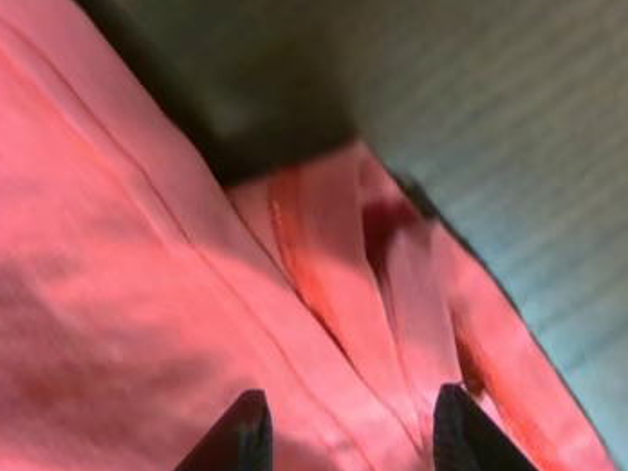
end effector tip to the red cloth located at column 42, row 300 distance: 80 mm
